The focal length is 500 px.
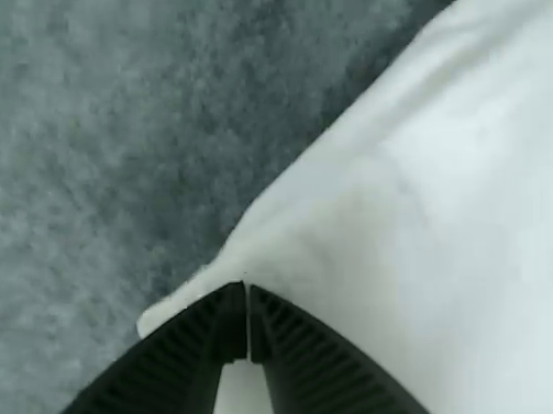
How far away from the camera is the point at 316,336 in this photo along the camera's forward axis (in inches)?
4.26

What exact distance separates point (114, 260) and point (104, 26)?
72 millimetres

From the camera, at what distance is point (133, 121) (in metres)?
0.15

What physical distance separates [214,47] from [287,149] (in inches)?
1.49

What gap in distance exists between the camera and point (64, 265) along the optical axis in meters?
0.15

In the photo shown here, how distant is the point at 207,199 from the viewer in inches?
5.78

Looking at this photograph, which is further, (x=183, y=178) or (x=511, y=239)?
(x=183, y=178)

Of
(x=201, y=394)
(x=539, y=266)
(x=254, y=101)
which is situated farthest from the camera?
(x=254, y=101)

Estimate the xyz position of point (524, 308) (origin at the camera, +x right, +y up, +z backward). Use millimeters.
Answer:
(62, -25, -125)

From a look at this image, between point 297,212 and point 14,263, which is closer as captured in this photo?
point 297,212

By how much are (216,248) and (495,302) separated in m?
0.08

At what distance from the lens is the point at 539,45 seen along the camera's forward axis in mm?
121

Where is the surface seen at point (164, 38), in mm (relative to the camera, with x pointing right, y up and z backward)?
(-34, 51, -150)

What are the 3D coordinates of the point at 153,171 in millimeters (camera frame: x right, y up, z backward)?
(-37, 11, -149)

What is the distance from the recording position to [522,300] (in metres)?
0.12

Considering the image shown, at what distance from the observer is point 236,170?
0.478 feet

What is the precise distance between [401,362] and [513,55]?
0.08 m

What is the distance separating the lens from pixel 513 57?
0.399 ft

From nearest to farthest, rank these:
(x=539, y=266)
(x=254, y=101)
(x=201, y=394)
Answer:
(x=201, y=394)
(x=539, y=266)
(x=254, y=101)

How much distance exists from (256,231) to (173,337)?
0.04 m

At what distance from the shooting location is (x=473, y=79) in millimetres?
122

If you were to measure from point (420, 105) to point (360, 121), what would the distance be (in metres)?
0.01
